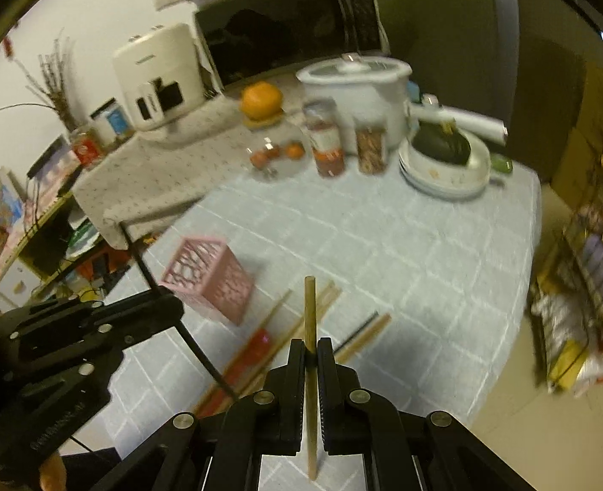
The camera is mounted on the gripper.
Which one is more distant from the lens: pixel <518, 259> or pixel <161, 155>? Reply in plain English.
Pixel <161, 155> is further away.
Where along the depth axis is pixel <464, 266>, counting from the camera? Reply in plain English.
Somewhere near 12.2 inches.
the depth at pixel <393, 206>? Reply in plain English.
16.1 inches.
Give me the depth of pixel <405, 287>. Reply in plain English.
Looks like 12.4 inches.
